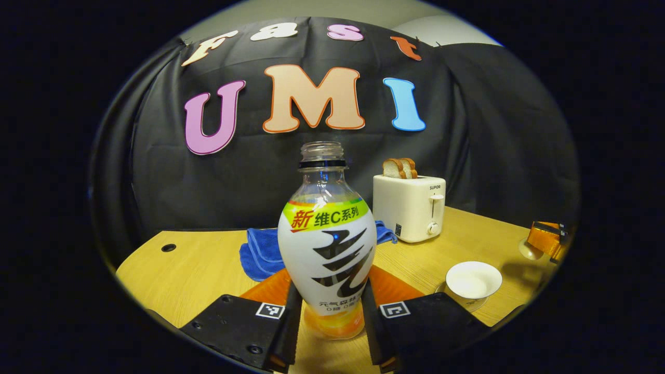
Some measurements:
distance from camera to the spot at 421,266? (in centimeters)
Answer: 27.3 centimeters.
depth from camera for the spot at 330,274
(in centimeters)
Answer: 7.6 centimeters.
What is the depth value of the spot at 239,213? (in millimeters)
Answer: 583 millimeters.
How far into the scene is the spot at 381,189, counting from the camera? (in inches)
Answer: 19.2 inches.
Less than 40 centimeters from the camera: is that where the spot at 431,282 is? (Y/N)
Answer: Y.
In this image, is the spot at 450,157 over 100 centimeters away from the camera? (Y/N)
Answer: N.
